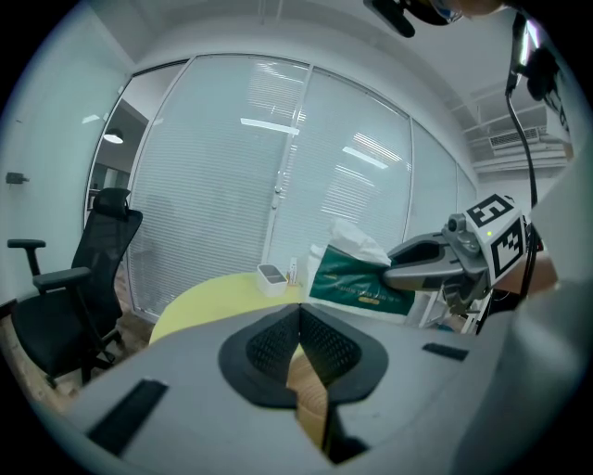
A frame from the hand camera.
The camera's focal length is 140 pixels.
Query: What's the distance from my viewpoint to point (359, 265), in metres?
Result: 0.157 meters
Query: Any pack in view?
Result: yes
